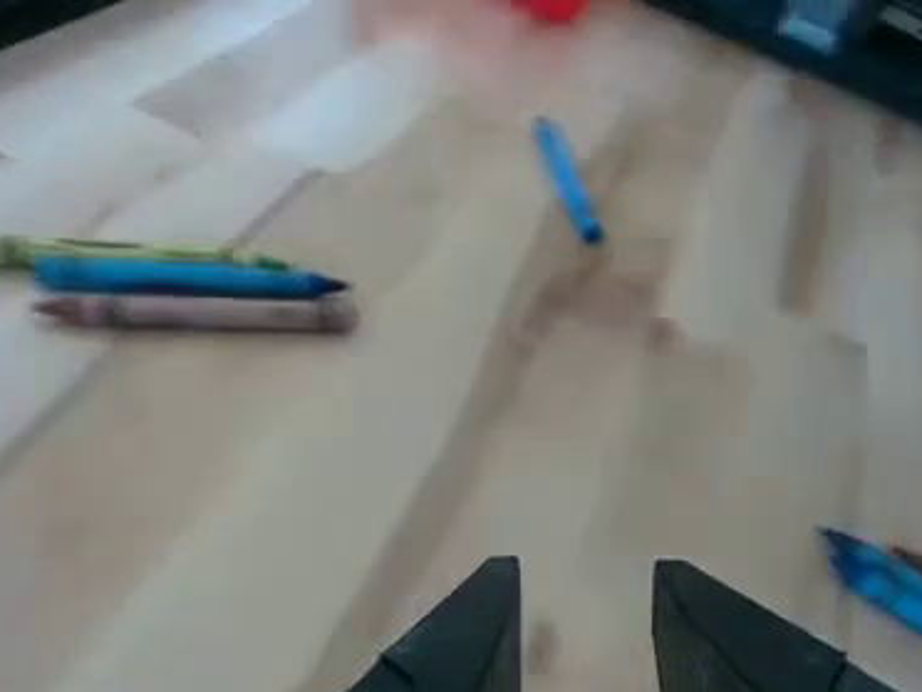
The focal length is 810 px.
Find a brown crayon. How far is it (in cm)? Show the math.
Pixel: (100, 311)
Endpoints: (43, 314), (358, 314)
Size in pixels = 358 − 43 = 315 px
Actual size ≈ 9.2 cm
Distance from the camera = focal length × actual size ÷ size in pixels = 810 × 9.2 ÷ 315 = 23.7 cm
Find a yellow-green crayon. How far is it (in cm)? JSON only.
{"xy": [11, 251], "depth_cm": 23.9}
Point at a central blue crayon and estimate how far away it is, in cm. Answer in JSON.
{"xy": [68, 274], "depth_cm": 23.6}
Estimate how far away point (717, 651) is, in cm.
8.1
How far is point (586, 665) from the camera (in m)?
0.208
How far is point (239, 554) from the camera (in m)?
0.202
